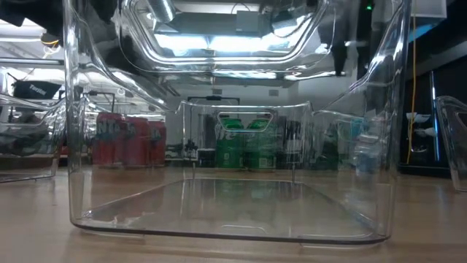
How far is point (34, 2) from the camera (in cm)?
31.6
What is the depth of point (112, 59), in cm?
33.4
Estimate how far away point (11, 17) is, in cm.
33.5
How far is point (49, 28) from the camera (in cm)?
32.8
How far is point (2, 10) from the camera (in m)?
0.322
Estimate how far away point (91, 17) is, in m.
0.326
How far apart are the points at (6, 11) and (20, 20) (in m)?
0.030
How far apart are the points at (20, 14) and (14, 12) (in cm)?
1.4
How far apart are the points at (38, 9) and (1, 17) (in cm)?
5.5
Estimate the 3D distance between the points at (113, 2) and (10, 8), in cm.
13.6
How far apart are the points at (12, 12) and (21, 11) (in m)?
0.022
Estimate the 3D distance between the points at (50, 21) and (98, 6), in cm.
6.6
